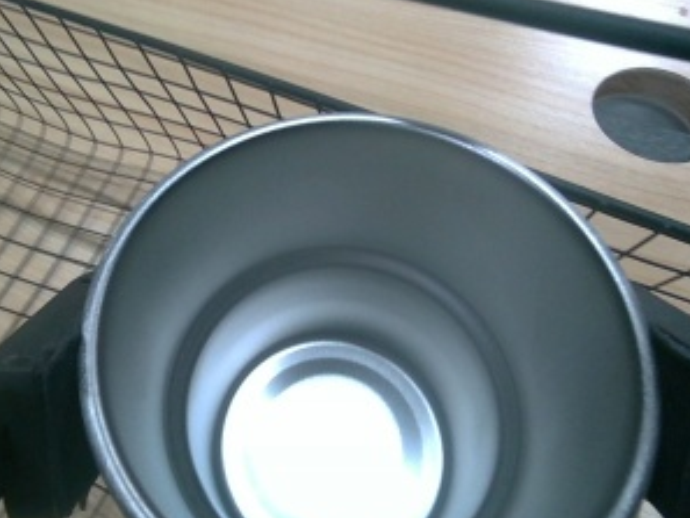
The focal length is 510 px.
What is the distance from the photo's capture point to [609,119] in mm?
221

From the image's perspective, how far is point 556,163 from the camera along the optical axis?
0.677ft

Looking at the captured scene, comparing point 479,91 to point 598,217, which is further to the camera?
point 479,91

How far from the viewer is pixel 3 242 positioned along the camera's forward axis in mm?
186

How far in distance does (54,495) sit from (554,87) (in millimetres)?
230

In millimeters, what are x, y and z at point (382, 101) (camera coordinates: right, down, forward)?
(15, -68, 218)

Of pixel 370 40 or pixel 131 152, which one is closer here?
pixel 131 152

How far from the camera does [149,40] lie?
0.130 meters

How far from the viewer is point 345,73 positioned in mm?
225

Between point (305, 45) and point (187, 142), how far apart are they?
7.4 centimetres

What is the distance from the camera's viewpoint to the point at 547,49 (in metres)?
0.233

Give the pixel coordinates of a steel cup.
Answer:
(365,340)

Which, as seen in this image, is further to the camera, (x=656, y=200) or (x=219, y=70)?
(x=656, y=200)

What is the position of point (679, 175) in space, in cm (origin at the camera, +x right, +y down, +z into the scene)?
(12.8, -3.2, 20.6)

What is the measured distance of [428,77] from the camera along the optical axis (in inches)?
8.85

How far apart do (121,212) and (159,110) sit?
53 millimetres

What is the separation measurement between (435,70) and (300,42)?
0.207ft

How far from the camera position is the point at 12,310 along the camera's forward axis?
0.572ft
